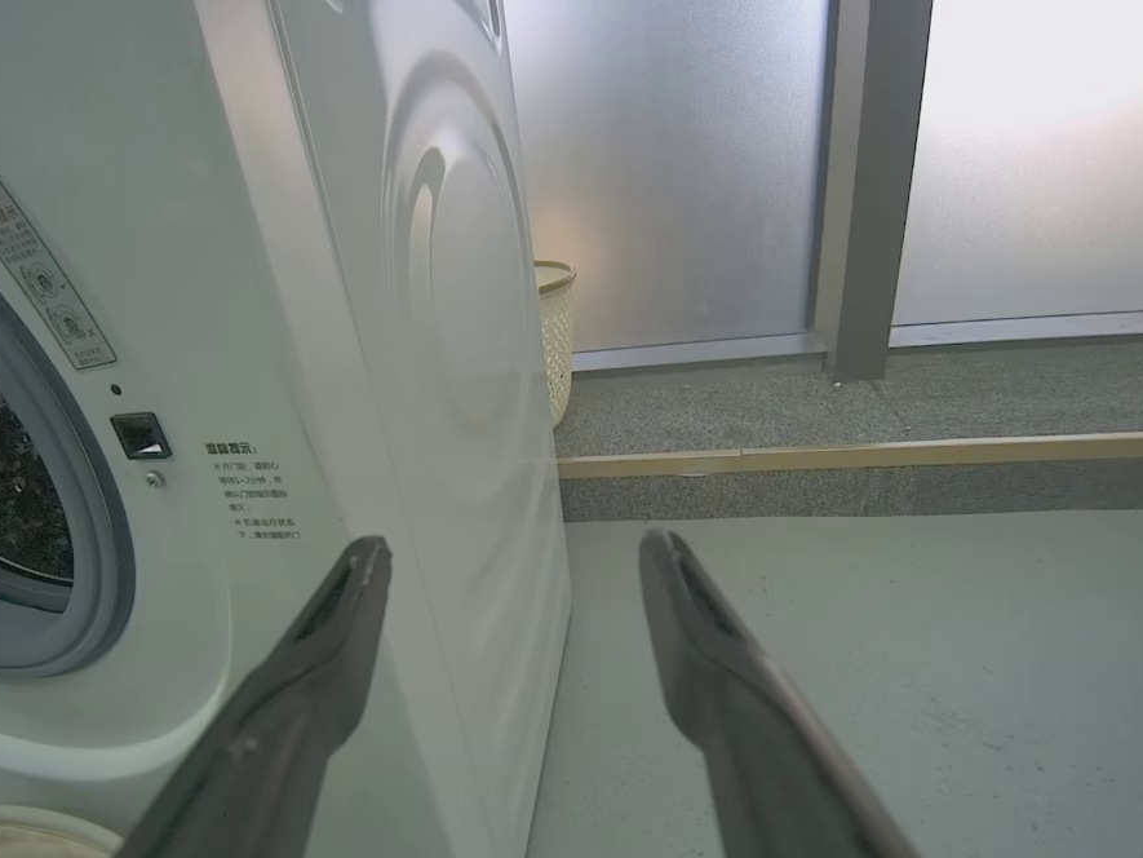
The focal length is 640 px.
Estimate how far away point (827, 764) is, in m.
0.068
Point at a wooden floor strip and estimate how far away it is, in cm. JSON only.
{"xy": [1117, 447], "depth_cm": 85.5}
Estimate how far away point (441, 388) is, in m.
0.376
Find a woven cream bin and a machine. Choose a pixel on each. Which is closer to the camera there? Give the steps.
Woven cream bin: at (561, 314), depth: about 97.6 cm
Machine: at (119, 331), depth: about 26.5 cm
Depths: 26.5 < 97.6
Closer to the camera: machine
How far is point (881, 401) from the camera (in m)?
1.030
